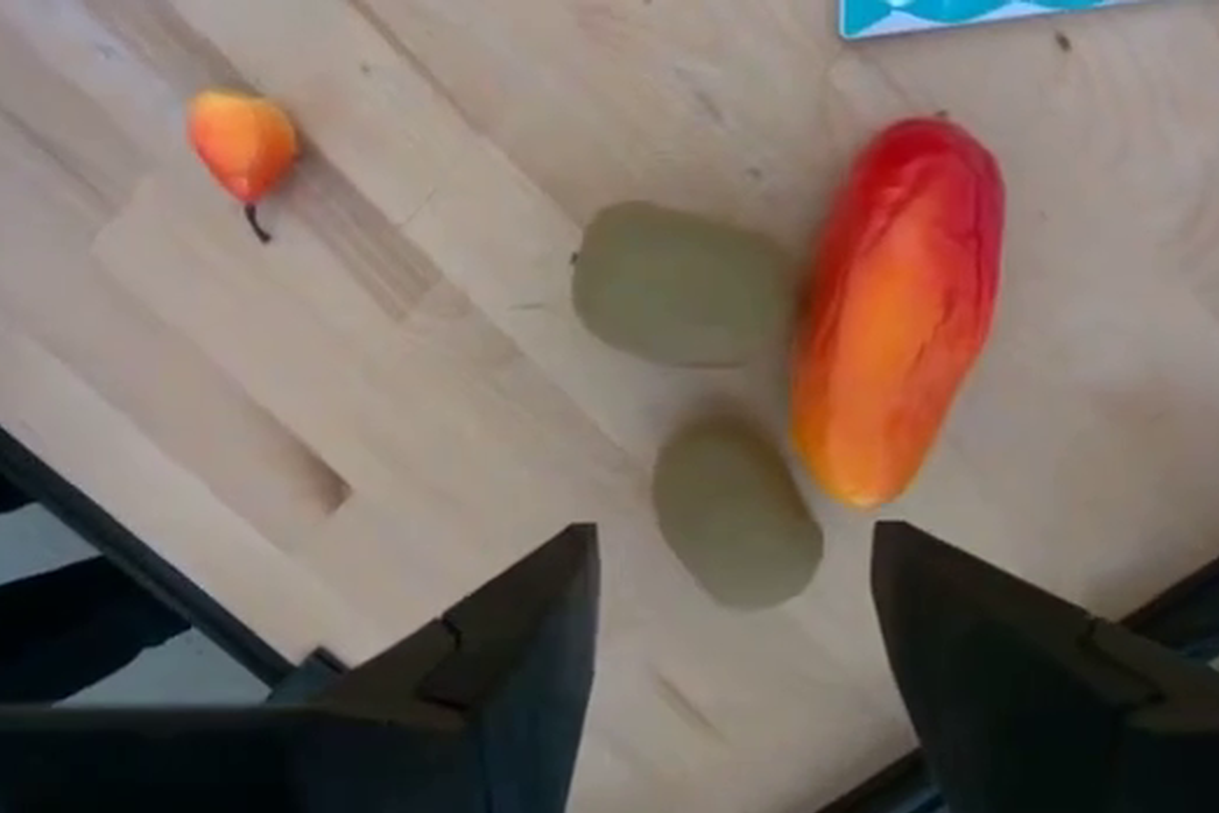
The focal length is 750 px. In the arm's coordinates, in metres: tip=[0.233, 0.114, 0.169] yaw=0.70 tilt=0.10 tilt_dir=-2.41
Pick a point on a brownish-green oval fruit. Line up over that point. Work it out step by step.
Brownish-green oval fruit: at (686, 280)
Going straight down, the gripper lands at: (738, 320)
Error right in the image ≈ -0.017 m
Error up in the image ≈ 0.014 m
Image right, in the arm's axes = (cos(yaw), sin(yaw)) = (cos(0.70), sin(0.70)) = (0.765, 0.644)
Image up, in the arm's axes = (-sin(yaw), cos(yaw)) = (-0.644, 0.765)
Move = error right * image right + error up * image up = -0.017 * (0.765, 0.644) + 0.014 * (-0.644, 0.765) = (-0.022, 0.000) m
Goal = tip + move = (0.233, 0.114) + (-0.022, 0.000) = (0.211, 0.114) m
Length of the move = sqrt((-0.022)^2 + 0.000^2) = 0.022 m
Lined up already (within 0.02 m)? 0.022 >= 0.02, so no
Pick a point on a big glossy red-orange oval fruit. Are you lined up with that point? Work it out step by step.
Big glossy red-orange oval fruit: at (903, 287)
Going straight down, the gripper lands at: (738, 320)
Error right in the image ≈ 0.052 m
Error up in the image ≈ 0.012 m
Image right, in the arm's axes = (cos(yaw), sin(yaw)) = (cos(0.70), sin(0.70)) = (0.765, 0.644)
Image up, in the arm's axes = (-sin(yaw), cos(yaw)) = (-0.644, 0.765)
Move = error right * image right + error up * image up = 0.052 * (0.765, 0.644) + 0.012 * (-0.644, 0.765) = (0.032, 0.043) m
Goal = tip + move = (0.233, 0.114) + (0.032, 0.043) = (0.265, 0.157) m
Length of the move = sqrt(0.032^2 + 0.043^2) = 0.054 m
Lined up (within 0.02 m)? 0.054 >= 0.02, so no
